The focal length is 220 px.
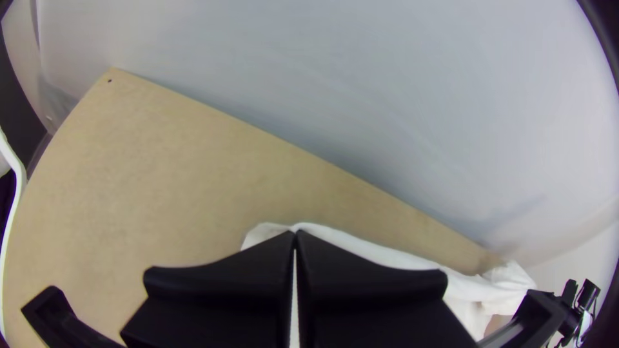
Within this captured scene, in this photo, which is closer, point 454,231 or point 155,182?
point 155,182

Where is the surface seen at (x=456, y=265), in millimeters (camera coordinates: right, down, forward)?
(341, 184, 349)

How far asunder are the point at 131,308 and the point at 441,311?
9.76 inches

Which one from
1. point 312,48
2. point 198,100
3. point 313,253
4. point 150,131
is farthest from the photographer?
point 198,100

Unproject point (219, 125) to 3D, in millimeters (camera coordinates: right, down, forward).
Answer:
(-96, -69, 272)

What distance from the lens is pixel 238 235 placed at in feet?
0.747

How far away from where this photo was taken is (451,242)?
36.8 centimetres

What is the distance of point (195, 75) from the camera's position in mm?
253

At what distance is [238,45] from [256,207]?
0.188 meters

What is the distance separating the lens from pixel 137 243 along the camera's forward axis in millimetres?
180

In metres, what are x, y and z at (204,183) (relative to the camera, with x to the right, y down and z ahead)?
(-0.100, 0.006, 0.235)

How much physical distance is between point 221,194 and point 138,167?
0.348 ft

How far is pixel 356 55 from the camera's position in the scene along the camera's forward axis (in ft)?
0.657

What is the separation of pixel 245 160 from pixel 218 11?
180 millimetres

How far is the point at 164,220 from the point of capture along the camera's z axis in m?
0.202

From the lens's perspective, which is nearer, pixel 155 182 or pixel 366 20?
pixel 366 20

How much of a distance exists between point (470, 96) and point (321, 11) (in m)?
0.199

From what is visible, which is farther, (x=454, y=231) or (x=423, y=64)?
(x=454, y=231)

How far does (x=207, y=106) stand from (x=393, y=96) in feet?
0.784

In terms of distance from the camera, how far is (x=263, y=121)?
30.6 centimetres

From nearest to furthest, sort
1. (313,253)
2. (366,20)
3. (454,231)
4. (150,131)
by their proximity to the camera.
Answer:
(313,253)
(366,20)
(150,131)
(454,231)

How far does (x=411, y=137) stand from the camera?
27.5 centimetres

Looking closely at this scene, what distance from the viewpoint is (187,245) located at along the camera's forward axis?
0.202 metres
